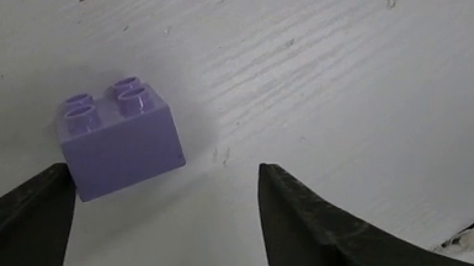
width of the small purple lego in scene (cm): 3
